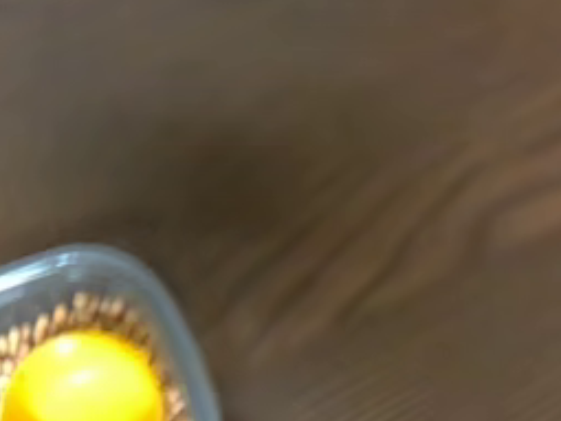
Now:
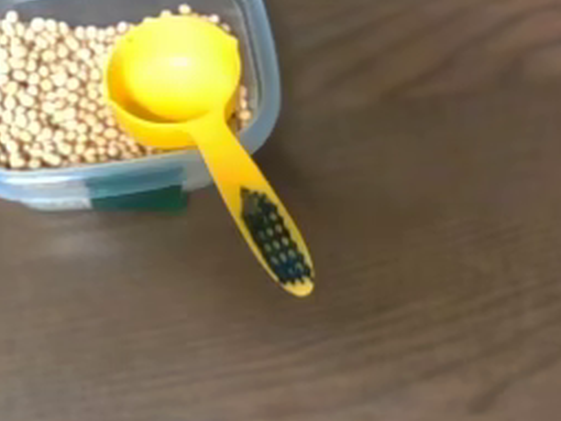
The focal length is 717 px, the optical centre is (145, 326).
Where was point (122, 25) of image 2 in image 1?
[13, 332]
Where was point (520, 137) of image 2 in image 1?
[511, 327]
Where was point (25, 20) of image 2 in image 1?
out of view
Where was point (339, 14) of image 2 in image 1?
[262, 226]
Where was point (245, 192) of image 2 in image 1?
out of view
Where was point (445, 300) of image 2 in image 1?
out of view
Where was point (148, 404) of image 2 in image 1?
out of view
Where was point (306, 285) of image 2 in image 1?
out of view
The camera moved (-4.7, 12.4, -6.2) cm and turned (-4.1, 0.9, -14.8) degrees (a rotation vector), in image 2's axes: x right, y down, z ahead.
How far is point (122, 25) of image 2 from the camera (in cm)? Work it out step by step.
Match in image 1: (13, 332)
Lens distortion: small
Without the rotation = (13, 332) rotated by (4.1, -0.9, 14.8) degrees = (10, 245)
Shift in y = 245 - 25 = 220 px
Pixels from centre = 245 - 326 = -81 px
Depth = (focal length * move down - pixels from centre * move ahead) / shift = (717 * 12.4 - (-81) * (-6.2)) / 220 = (8890.8 - 502.2) / 220 = 8388.6 / 220 = 38.1 cm
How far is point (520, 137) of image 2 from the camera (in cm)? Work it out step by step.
Match in image 1: (511, 327)
Lens distortion: small
Without the rotation = (511, 327) rotated by (4.1, -0.9, 14.8) degrees = (491, 368)
Shift in y = 368 - 137 = 231 px
Pixels from centre = 368 - 326 = 42 px
Depth = (focal length * move down - pixels from centre * move ahead) / shift = (717 * 12.4 - 42 * (-6.2)) / 231 = (8890.8 - (-260.4)) / 231 = 9151.2 / 231 = 39.6 cm
